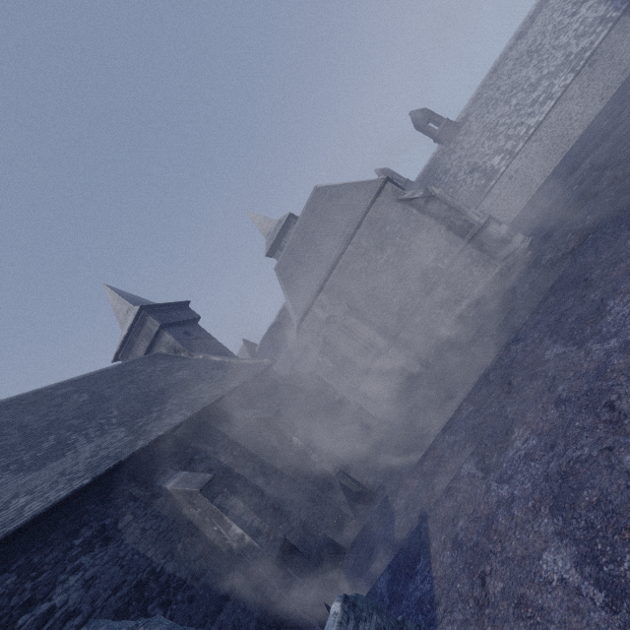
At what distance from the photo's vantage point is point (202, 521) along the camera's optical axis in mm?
8477

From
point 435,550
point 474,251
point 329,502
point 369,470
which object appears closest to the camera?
point 435,550

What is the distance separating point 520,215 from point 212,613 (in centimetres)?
2745

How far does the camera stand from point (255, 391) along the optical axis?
49.5 feet

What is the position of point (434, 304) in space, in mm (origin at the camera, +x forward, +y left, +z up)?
(16922, -6425, 555)

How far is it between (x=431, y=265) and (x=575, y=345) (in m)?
10.4

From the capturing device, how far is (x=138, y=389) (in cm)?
1380

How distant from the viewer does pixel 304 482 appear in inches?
472

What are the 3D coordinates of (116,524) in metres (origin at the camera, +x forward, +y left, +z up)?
(7.61, 4.79, -5.06)

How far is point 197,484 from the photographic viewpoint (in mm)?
8570

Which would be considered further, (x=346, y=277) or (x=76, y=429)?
(x=346, y=277)

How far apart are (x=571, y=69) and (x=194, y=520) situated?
34348 mm

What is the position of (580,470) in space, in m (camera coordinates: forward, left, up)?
(4.61, -3.89, -2.27)

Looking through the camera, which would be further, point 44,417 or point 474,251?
point 474,251

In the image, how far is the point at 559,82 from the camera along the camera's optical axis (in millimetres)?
22750

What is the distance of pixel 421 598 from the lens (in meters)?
5.81

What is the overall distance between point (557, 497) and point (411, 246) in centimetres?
1373

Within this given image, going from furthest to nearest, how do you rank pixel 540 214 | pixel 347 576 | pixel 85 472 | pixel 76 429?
1. pixel 540 214
2. pixel 76 429
3. pixel 347 576
4. pixel 85 472

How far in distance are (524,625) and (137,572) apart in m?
7.56

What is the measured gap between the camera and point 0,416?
35.9 ft

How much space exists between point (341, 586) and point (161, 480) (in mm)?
6004

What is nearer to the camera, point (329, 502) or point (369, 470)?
point (329, 502)

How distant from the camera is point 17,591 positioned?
19.3ft
